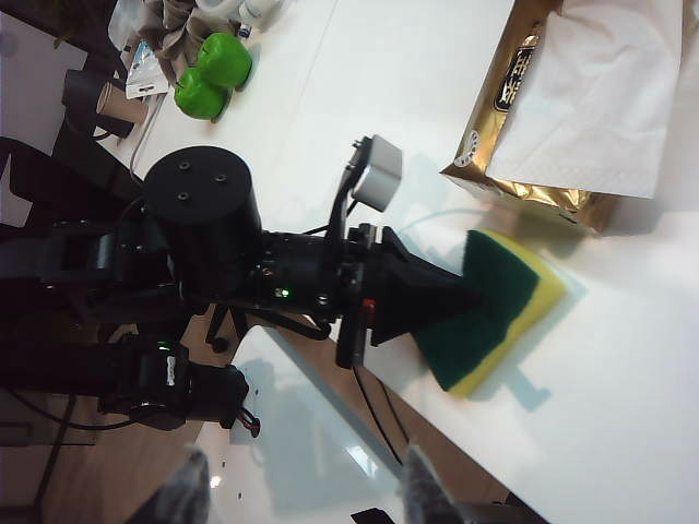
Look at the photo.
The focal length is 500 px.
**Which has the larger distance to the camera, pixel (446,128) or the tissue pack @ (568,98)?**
Pixel (446,128).

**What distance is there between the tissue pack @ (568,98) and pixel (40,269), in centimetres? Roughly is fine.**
32cm.

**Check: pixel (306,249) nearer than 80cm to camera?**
Yes.

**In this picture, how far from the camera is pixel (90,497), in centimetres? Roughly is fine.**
328cm.

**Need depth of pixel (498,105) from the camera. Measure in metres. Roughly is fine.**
0.30m.

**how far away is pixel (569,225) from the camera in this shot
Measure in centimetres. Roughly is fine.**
31cm.

